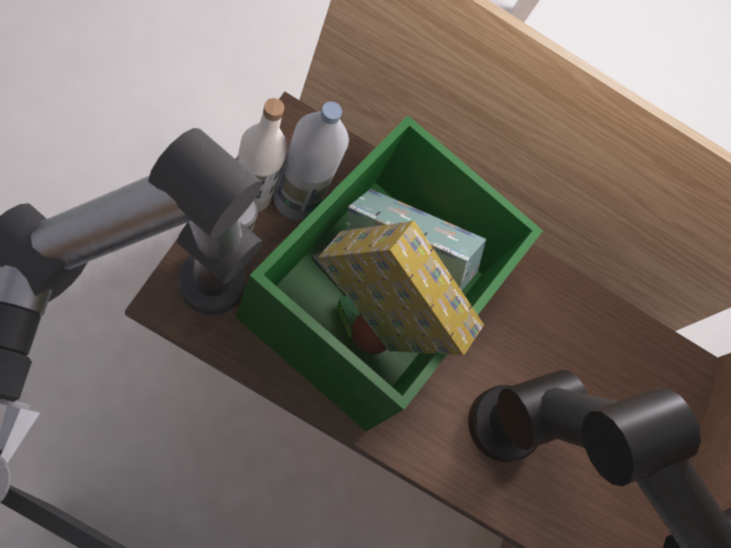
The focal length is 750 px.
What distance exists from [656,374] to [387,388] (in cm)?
66.3

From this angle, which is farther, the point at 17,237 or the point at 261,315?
the point at 261,315

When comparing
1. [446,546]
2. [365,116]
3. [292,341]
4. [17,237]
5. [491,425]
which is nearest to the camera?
[17,237]

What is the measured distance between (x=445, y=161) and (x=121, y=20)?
56.93 inches

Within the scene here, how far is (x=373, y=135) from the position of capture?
69.46 inches

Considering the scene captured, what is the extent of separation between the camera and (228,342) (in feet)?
4.240

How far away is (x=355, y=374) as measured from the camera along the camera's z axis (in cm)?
112.3

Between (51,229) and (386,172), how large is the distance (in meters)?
0.681

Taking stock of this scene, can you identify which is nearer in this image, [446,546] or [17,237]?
[17,237]

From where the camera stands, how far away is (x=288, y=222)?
4.581 ft

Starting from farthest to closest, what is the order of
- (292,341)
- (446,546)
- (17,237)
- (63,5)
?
(63,5) > (446,546) > (292,341) > (17,237)

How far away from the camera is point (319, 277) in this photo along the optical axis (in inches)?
54.01

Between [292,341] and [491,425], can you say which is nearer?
[292,341]

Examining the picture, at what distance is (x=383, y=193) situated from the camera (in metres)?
1.465

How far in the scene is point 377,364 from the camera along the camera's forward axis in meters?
1.343

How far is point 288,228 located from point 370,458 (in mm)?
439

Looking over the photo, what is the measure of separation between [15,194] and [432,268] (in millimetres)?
1412

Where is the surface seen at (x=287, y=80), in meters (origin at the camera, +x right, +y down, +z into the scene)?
(-0.244, -0.603, 2.356)

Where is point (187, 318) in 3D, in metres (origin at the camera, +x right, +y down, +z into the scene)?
(-0.303, 0.076, 1.288)

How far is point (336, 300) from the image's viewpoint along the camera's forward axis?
136.5 centimetres

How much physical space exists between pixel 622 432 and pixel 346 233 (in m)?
0.488

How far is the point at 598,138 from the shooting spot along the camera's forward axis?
143.0cm

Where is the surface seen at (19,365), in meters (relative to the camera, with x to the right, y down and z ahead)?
(-0.405, 0.108, 0.885)
